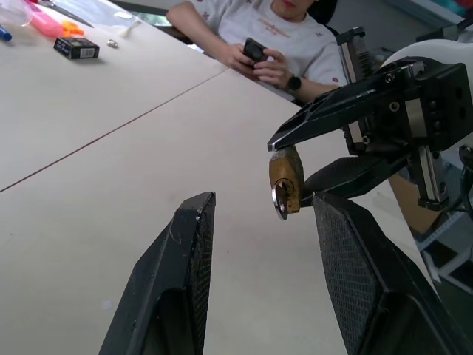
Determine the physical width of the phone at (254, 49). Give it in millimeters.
It measures about 66 millimeters.
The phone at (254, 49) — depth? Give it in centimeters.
Its depth is about 74.9 centimeters.
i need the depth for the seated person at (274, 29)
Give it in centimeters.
Its depth is about 91.6 centimeters.
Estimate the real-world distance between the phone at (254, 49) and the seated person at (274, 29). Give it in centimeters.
They're about 22.8 centimeters apart.
